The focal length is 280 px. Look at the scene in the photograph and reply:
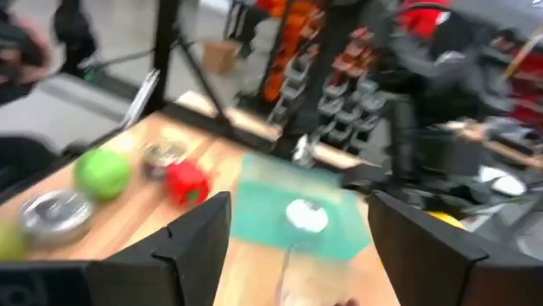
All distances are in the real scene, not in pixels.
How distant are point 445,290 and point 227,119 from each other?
0.680 m

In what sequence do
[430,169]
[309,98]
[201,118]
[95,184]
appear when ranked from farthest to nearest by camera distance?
[201,118], [309,98], [95,184], [430,169]

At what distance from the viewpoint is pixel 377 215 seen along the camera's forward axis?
0.096m

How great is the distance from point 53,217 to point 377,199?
439 mm

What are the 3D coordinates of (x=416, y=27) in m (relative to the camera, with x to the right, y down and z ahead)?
(1.010, -0.875, 1.940)

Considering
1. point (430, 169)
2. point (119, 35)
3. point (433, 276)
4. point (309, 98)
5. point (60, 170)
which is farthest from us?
point (119, 35)

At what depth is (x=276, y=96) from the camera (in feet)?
8.881

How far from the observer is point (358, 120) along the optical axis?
2.361 meters

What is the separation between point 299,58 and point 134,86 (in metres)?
1.690

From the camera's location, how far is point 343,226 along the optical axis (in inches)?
23.35

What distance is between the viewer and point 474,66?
0.303 m

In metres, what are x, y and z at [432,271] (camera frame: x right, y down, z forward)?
(0.040, 0.029, 0.068)

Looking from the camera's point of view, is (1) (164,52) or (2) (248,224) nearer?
(2) (248,224)

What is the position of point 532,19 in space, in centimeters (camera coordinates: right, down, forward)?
(349.4, -178.8, 374.8)

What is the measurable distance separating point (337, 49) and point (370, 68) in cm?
19.3

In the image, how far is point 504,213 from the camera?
270.5 cm

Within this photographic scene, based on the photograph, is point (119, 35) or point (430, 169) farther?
point (119, 35)

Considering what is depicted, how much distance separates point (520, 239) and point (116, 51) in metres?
4.364

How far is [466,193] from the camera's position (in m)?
0.329

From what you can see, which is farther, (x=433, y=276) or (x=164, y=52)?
(x=164, y=52)

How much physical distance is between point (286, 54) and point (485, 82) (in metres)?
2.500

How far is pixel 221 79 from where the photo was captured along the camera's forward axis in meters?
3.323

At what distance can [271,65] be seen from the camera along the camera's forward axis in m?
2.697
